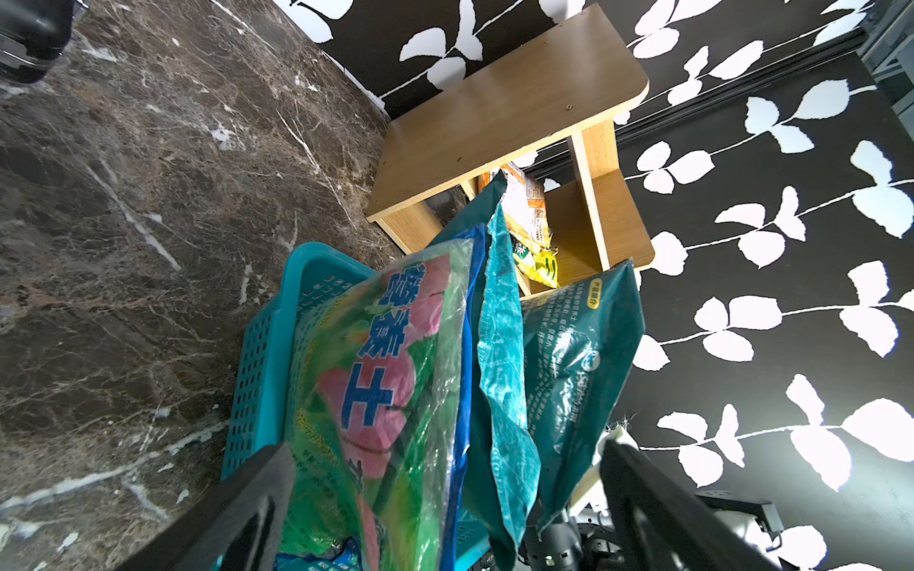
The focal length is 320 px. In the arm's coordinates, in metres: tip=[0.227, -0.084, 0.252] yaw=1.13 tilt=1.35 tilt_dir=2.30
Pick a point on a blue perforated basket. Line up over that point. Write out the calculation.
Blue perforated basket: pixel (322, 272)
Where the gripper would land: (95, 495)
Offset right in the image ≈ 0.035 m
Offset up in the image ≈ 0.143 m
Image right, in the arm's axes = (cos(yaw), sin(yaw)) = (cos(1.13), sin(1.13)) = (0.427, 0.904)
Image up, in the arm's axes = (-sin(yaw), cos(yaw)) = (-0.904, 0.427)
Move = offset right × image right + offset up × image up = 0.035 × (0.427, 0.904) + 0.143 × (-0.904, 0.427) = (-0.114, 0.093) m
New position = tip + move = (0.227, -0.084) + (-0.114, 0.093) = (0.113, 0.009) m
Length of the move = √((-0.114)² + 0.093²) = 0.147 m
Lined up to begin with (within 0.02 m)? 0.147 ≥ 0.02, so no
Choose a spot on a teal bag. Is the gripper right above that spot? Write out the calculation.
Teal bag: pixel (585, 319)
Where the gripper would land: (95, 495)
Offset right in the image ≈ 0.113 m
Offset up in the image ≈ 0.090 m
Image right, in the arm's axes = (cos(yaw), sin(yaw)) = (cos(1.13), sin(1.13)) = (0.427, 0.904)
Image up, in the arm's axes = (-sin(yaw), cos(yaw)) = (-0.904, 0.427)
Move = offset right × image right + offset up × image up = 0.113 × (0.427, 0.904) + 0.090 × (-0.904, 0.427) = (-0.033, 0.141) m
New position = tip + move = (0.227, -0.084) + (-0.033, 0.141) = (0.194, 0.057) m
Length of the move = √((-0.033)² + 0.141²) = 0.145 m
Lined up (within 0.02 m)? 0.145 ≥ 0.02, so no
